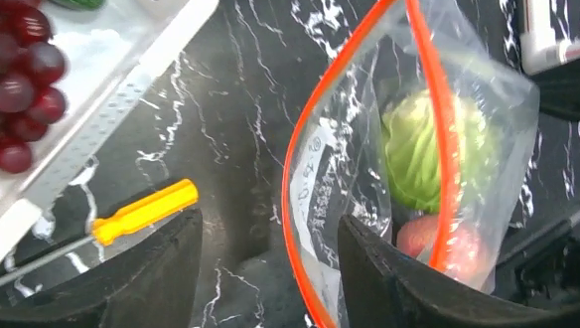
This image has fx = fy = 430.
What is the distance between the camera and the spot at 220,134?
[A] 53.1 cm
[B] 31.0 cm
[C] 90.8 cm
B
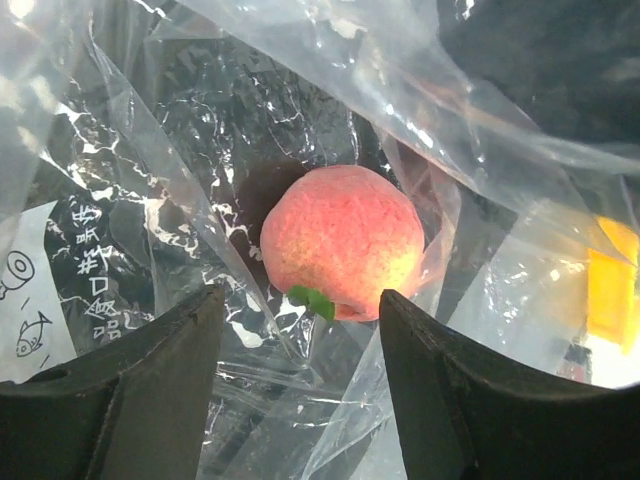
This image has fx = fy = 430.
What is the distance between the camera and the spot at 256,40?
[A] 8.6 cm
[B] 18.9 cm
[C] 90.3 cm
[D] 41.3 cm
B
